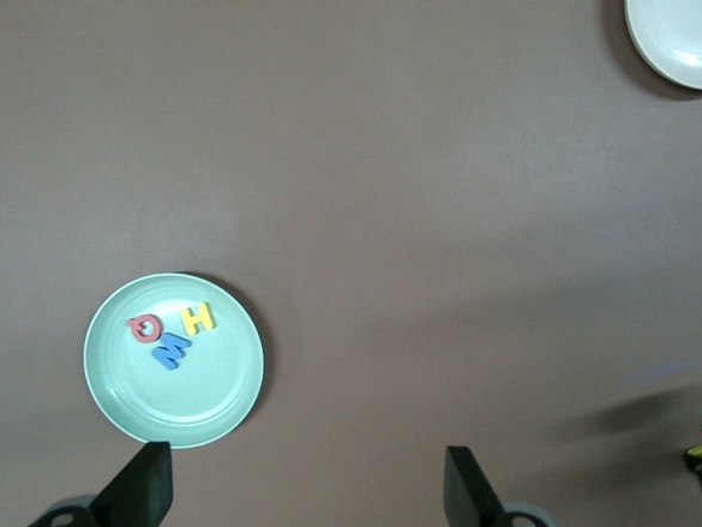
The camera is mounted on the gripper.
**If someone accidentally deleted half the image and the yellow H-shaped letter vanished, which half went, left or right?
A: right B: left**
B

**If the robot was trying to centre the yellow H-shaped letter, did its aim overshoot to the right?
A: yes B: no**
A

